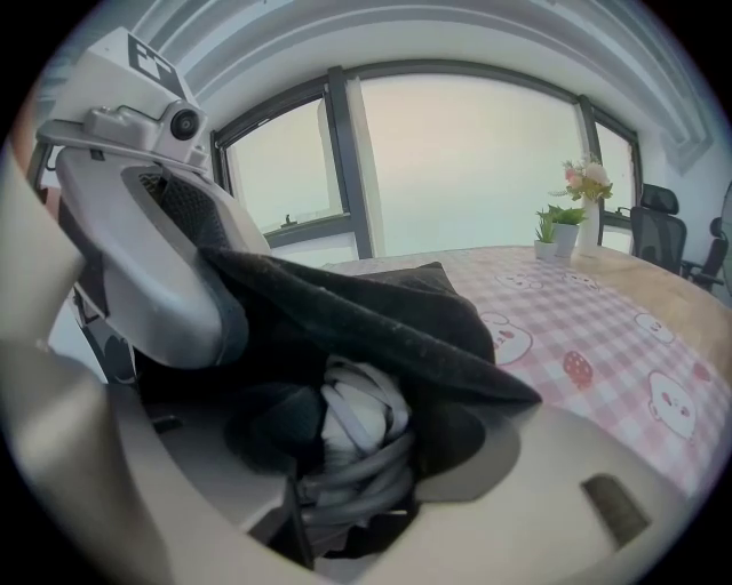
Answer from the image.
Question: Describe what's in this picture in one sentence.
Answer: A fisheye wrist view shows robot hardware and a piece of dark fabric near a table with a pink checkered cloth, with potted plants, a vase of flowers and large windows behind.

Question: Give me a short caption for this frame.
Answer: Gripper holding dark cloth over table

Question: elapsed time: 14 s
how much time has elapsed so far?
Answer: 14 seconds have elapsed.

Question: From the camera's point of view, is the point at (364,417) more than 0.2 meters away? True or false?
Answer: false

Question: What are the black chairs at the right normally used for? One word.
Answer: Sitting

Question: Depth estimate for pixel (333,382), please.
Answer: 0.082 meters

